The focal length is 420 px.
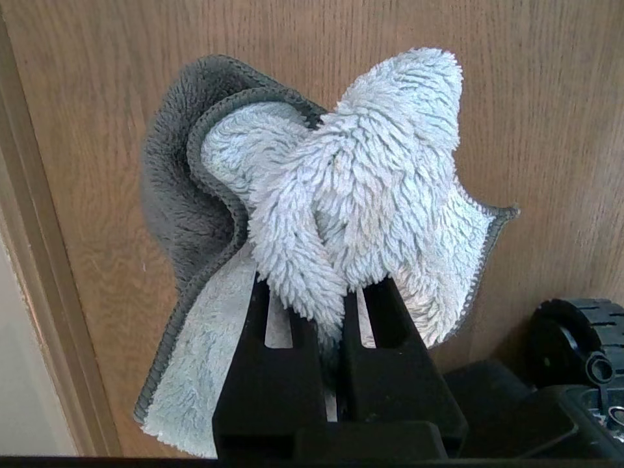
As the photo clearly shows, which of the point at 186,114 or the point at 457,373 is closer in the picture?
the point at 186,114

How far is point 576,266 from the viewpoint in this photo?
539 millimetres

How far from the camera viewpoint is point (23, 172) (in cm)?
39.9

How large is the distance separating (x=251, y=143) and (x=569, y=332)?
483 millimetres

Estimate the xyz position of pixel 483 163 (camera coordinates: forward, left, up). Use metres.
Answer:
(0.478, -0.186, 0.076)

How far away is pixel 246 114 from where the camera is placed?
12.6cm

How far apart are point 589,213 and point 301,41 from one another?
0.381 metres

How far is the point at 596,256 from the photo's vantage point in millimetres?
536

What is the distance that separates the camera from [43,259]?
0.431m

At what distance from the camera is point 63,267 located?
46.7 cm

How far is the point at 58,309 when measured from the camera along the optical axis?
0.458 m

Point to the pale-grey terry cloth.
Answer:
(344, 188)

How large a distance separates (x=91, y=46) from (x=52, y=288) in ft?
0.848

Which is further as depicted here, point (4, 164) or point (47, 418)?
point (47, 418)

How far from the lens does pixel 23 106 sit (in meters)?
0.399

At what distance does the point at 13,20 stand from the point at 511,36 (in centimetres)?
47.4

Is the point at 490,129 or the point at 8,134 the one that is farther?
the point at 490,129

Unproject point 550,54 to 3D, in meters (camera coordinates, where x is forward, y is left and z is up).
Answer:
(0.437, -0.234, 0.177)
